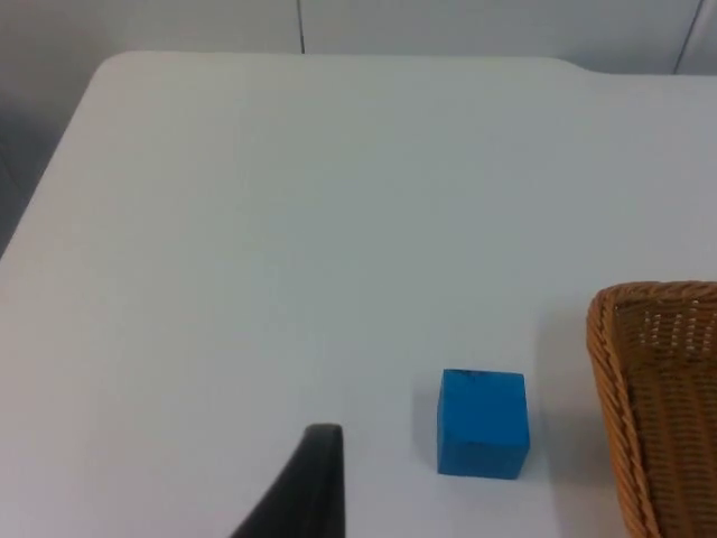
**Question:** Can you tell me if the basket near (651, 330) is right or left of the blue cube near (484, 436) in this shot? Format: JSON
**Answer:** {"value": "right"}

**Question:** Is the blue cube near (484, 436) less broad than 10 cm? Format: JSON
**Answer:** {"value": true}

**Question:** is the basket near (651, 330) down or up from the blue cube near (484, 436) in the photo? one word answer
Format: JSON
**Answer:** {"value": "up"}

